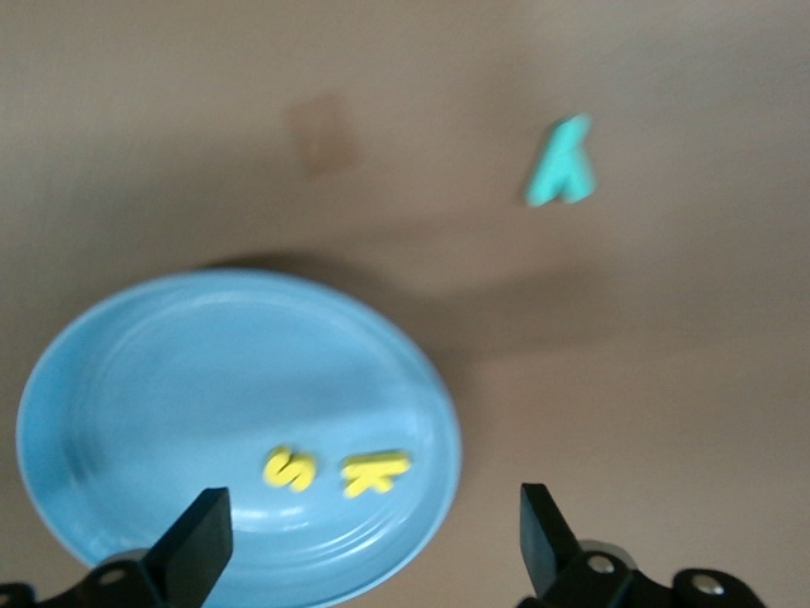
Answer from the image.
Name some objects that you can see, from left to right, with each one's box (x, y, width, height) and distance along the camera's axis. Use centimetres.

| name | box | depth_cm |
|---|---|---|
| blue plate | [18, 270, 443, 338] | 23.2 |
| yellow letter | [263, 446, 53, 45] | 24.6 |
| yellow letter | [342, 451, 68, 47] | 25.2 |
| teal letter | [525, 114, 71, 92] | 20.2 |

